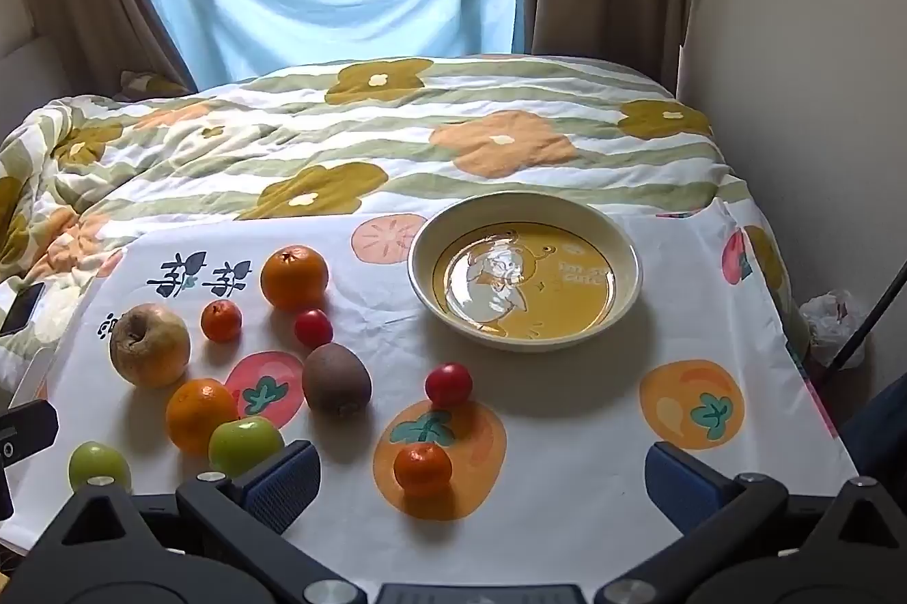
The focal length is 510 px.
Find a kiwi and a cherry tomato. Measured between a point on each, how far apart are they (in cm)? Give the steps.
Kiwi: at (337, 379), depth ≈ 34.8 cm
Cherry tomato: at (449, 384), depth ≈ 35.9 cm
Offset across the image ≈ 7.9 cm
Depth offset = 35.9 − 34.8 = 1.1 cm
Straight-line distance = √(offset across the image² + depth offset²) = √(7.9² + 1.1²) = 8.0 cm
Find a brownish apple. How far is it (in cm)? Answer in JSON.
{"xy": [149, 344], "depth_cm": 34.2}
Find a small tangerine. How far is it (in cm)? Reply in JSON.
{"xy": [422, 467], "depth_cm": 30.8}
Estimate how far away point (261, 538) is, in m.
0.068
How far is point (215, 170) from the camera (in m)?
0.989
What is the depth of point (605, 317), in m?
0.415
